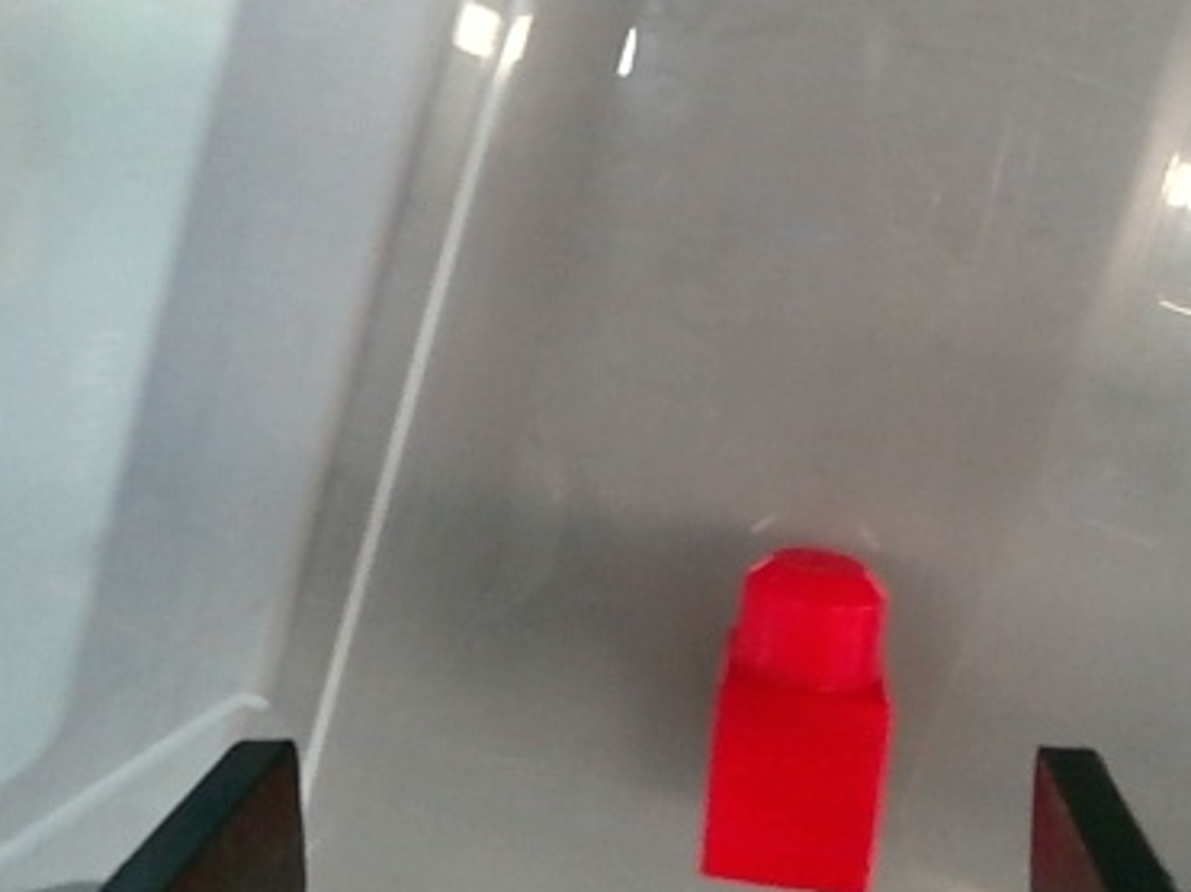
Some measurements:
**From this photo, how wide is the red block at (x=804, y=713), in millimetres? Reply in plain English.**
The red block at (x=804, y=713) has a width of 30 mm.

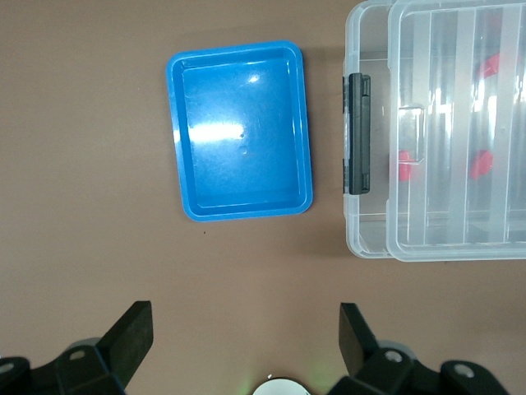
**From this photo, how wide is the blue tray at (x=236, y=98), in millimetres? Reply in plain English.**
The blue tray at (x=236, y=98) has a width of 262 mm.

